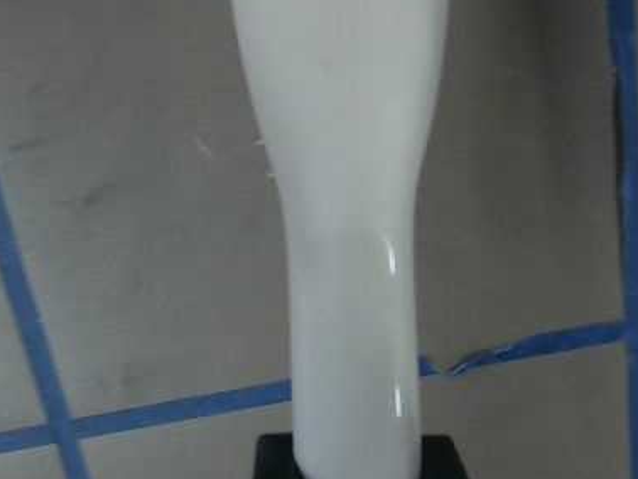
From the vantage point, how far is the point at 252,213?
29.7 cm

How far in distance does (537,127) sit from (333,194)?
169mm

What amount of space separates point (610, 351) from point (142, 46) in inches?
8.73

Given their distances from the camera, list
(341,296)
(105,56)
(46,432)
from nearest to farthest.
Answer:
(341,296)
(105,56)
(46,432)

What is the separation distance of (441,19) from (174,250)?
176 mm

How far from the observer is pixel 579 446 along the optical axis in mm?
344

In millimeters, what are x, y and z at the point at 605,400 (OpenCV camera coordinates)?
(120, 68, 336)

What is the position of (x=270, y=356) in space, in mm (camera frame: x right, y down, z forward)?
(-20, 47, 319)

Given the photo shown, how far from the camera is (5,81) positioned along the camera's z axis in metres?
0.27

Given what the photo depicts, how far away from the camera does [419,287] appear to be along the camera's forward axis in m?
0.31

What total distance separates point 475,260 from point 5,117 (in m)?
0.18

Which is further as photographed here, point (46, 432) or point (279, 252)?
point (46, 432)

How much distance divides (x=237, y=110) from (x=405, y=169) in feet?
0.48

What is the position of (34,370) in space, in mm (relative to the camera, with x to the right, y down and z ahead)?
(-114, 52, 313)

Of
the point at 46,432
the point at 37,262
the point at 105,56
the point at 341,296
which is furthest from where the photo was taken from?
the point at 46,432

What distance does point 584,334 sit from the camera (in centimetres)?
32.4

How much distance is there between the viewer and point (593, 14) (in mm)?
275

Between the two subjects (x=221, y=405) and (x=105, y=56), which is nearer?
(x=105, y=56)

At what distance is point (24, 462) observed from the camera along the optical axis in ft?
1.08

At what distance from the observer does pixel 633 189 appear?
0.989ft

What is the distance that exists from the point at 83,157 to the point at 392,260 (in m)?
0.17

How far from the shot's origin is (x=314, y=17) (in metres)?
0.14

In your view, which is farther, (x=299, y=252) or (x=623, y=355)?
(x=623, y=355)
